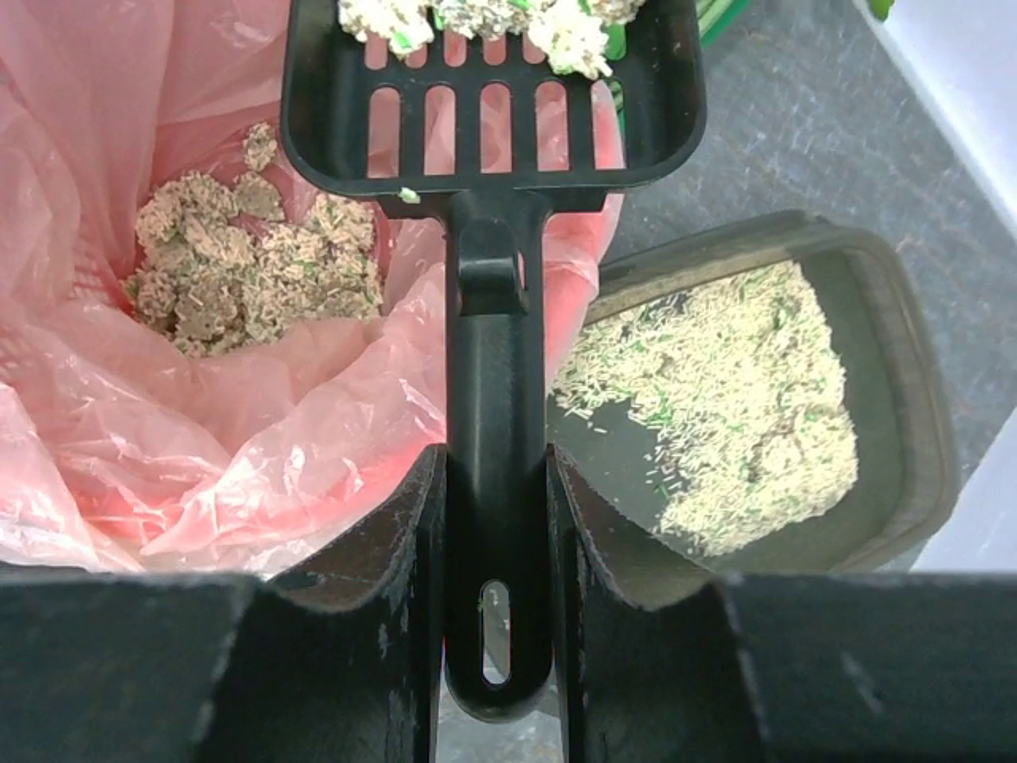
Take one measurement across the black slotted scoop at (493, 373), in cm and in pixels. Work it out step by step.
True span ≈ 15.3 cm
Endpoints: (493, 64), (493, 719)
Span in pixels = 719 − 64 = 655 px
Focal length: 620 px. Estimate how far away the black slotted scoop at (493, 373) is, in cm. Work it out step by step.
Depth = focal length × true span / span in pixels = 620 × 15.3 / 655 = 14.5 cm
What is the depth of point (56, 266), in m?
0.251
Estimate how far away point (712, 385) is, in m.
0.478
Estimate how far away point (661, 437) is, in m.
0.468
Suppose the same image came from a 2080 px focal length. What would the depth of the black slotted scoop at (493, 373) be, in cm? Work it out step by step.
Depth = focal length × true span / span in pixels = 2080 × 15.3 / 655 = 48.6 cm
